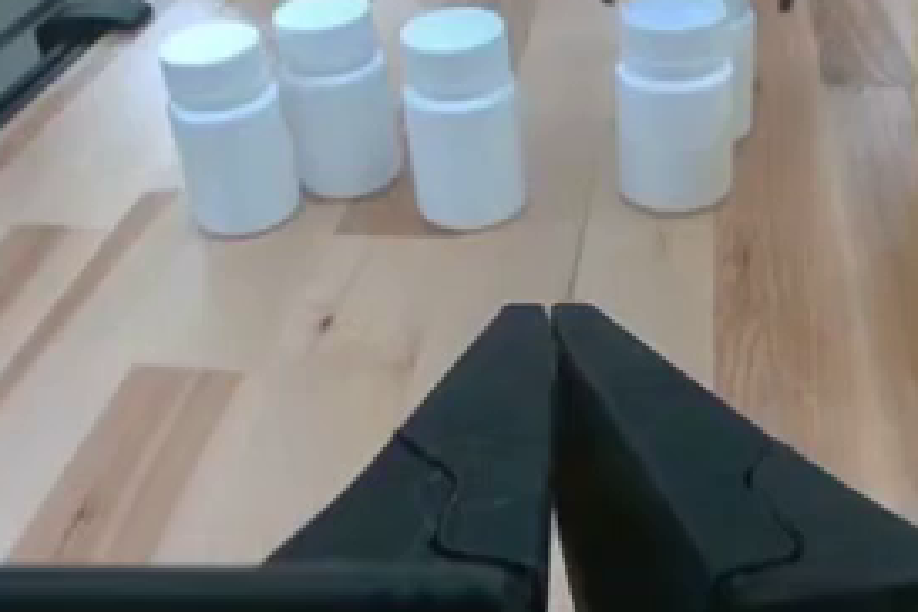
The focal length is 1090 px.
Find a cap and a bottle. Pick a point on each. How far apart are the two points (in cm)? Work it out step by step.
Cap: pixel (459, 68), depth ≈ 35.6 cm
Bottle: pixel (226, 112), depth ≈ 37.5 cm
Difference across the image ≈ 8.1 cm
Depth difference = 37.5 − 35.6 = 1.9 cm
Total distance = √(difference across the image² + depth difference²) = √(8.1² + 1.9²) = 8.3 cm
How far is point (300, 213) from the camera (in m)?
0.409
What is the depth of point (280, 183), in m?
0.398
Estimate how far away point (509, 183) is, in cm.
38.3
